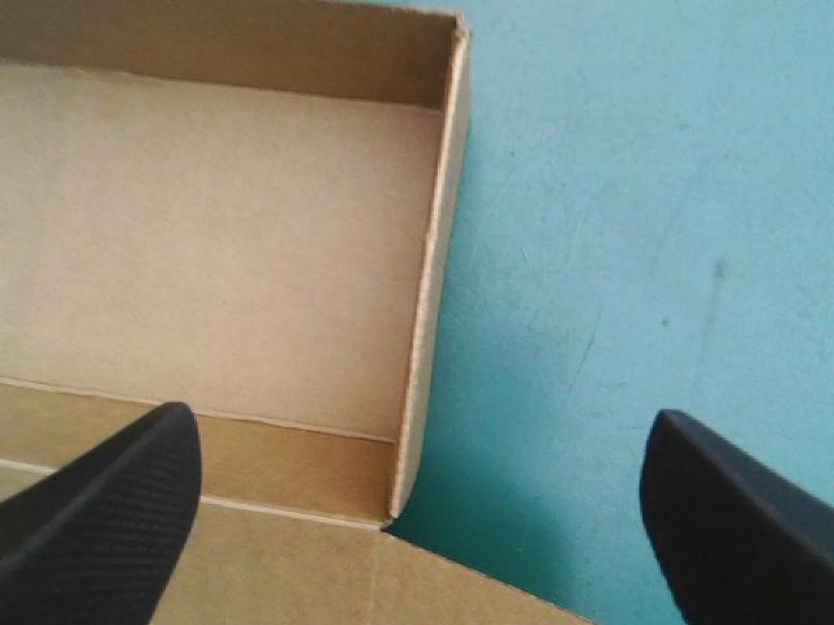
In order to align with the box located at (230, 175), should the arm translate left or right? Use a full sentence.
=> Aligning the TCP with the box located at (230, 175) requires a shift to the left.
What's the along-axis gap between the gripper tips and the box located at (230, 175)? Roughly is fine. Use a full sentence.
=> For the fingertips to be even with the box located at (230, 175), the arm must advance 0.24m.
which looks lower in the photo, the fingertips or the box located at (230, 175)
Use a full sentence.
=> In the photo, the fingertips appear lower than the box located at (230, 175).
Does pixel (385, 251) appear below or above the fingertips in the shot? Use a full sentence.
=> Pixel (385, 251) appears above the fingertips in the shot.
